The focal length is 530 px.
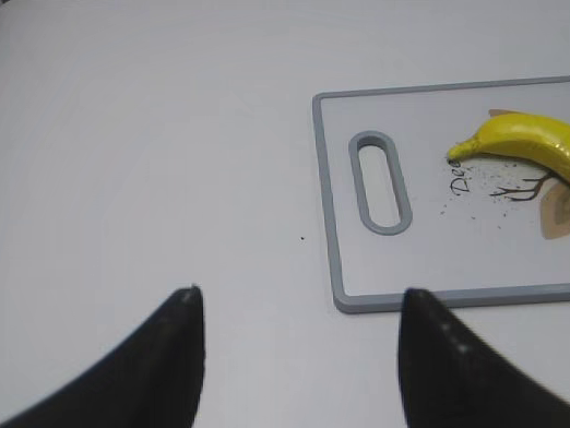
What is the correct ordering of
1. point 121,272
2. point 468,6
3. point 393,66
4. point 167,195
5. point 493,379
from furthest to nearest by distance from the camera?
point 468,6
point 393,66
point 167,195
point 121,272
point 493,379

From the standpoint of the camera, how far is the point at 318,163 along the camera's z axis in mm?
465

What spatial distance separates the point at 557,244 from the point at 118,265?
1.077 ft

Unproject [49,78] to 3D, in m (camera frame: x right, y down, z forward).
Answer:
(-0.250, -0.145, 0.570)

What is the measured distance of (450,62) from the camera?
0.537 meters

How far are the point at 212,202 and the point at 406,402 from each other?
34.7 centimetres

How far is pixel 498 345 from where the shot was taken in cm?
35.7

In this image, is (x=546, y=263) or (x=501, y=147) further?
(x=501, y=147)

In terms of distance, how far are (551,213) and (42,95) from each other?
490 millimetres

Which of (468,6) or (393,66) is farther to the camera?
(468,6)

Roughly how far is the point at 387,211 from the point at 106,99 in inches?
12.10

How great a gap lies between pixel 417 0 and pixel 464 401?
60.9 centimetres

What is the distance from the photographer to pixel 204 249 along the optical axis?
0.420 m

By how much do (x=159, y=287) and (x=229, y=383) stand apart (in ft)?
0.303

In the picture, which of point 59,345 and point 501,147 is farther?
point 501,147

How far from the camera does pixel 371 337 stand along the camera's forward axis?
1.199 ft

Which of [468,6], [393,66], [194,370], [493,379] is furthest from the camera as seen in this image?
[468,6]

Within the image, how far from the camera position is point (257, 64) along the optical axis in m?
0.558

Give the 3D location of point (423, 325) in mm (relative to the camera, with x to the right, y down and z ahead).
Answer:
(26, 21, 102)

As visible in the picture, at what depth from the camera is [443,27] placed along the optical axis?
0.574 m

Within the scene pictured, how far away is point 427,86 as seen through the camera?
512mm

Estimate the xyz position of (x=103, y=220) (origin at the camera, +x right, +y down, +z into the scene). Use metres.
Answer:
(-0.149, 0.005, 0.445)

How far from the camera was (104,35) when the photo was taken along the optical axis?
61.2cm
